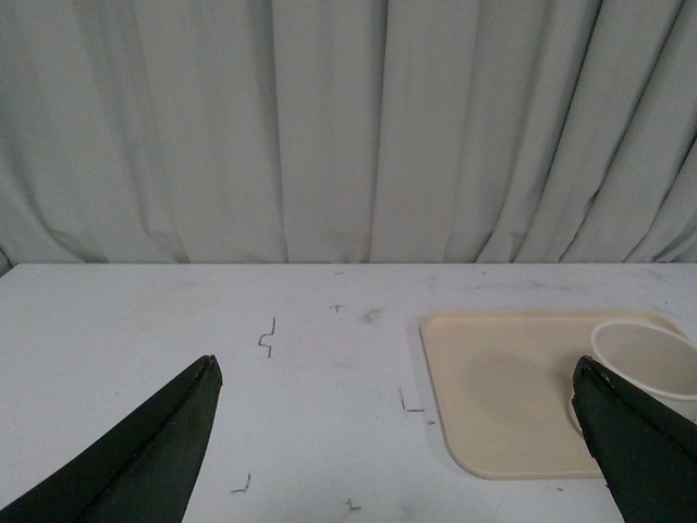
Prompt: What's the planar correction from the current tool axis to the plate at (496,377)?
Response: Right 0.144m; down 0.251m.

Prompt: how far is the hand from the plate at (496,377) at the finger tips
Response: Roughly 0.384m.

